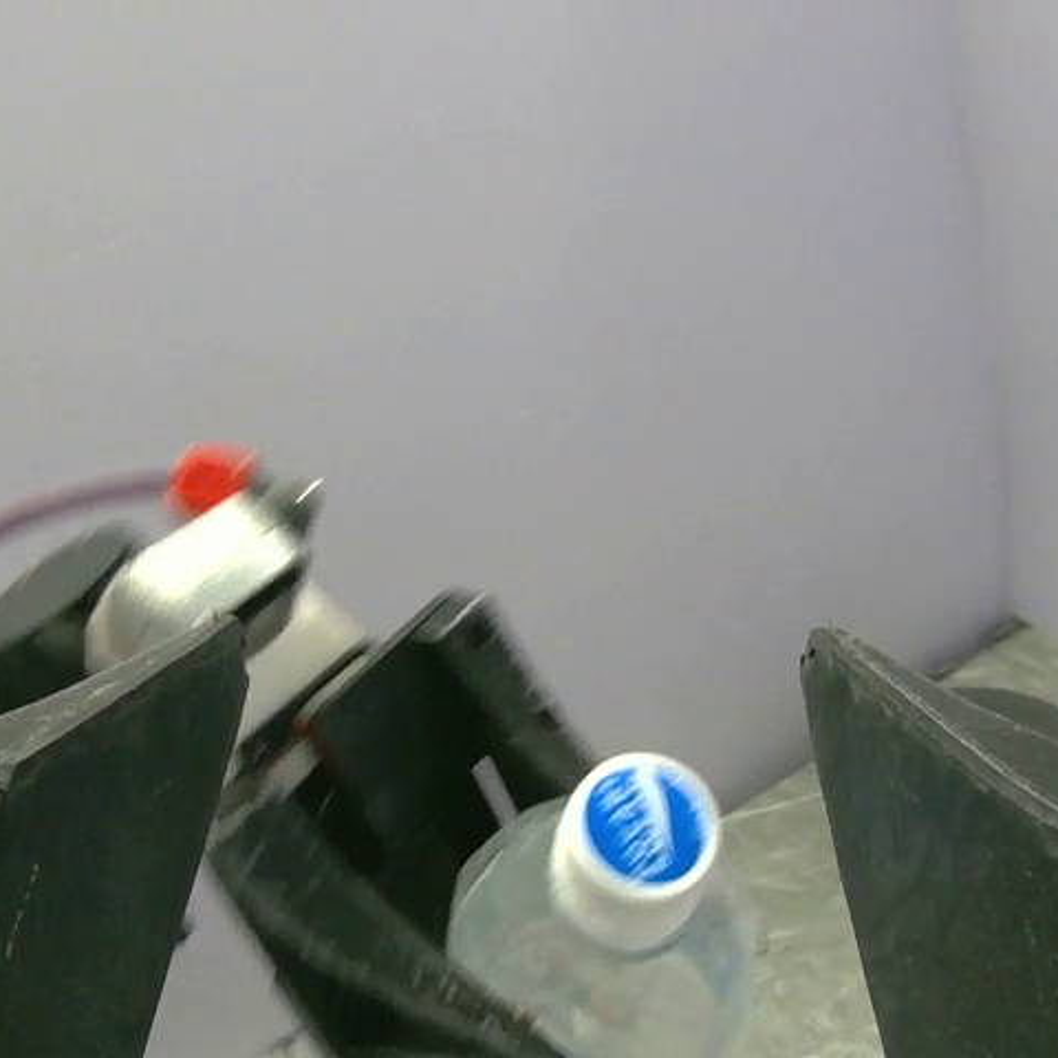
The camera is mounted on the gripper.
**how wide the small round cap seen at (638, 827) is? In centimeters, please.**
3.0 centimeters.

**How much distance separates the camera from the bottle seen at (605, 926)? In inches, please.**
7.5 inches.

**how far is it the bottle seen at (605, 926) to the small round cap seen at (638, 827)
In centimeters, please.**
2.3 centimeters.

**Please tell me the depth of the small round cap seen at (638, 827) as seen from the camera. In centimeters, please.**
18.6 centimeters.

